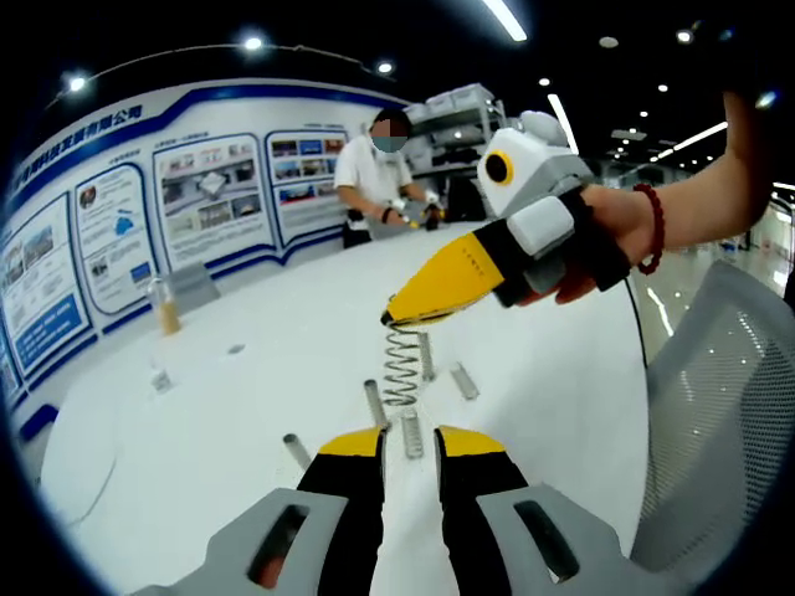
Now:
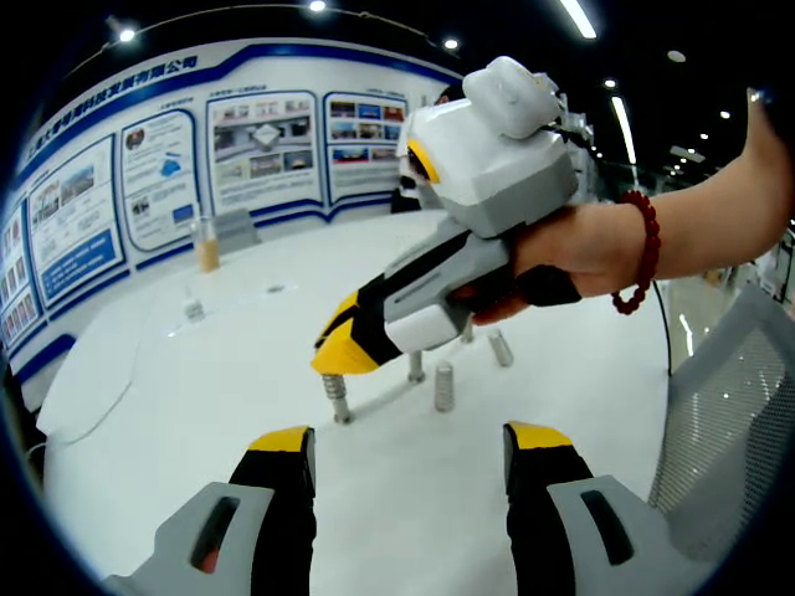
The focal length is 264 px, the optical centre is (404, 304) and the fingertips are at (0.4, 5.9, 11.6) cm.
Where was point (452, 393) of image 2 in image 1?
[420, 438]
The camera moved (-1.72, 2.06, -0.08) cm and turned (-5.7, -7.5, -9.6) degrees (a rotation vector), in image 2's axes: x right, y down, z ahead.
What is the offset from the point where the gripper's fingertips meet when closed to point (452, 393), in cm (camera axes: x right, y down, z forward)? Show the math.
Match in image 1: (420, 438)
Lens distortion: too large to triangulate
Estimated depth: about 22.2 cm
Right of the camera: about 4.3 cm
Down from the camera: about 7.9 cm
From the fingertips = (right, down, depth) - fingertips = (4.3, 7.9, 22.2) - (0.4, 5.9, 11.6) = (3.9, 2.0, 10.6) cm
Between the fingers? no
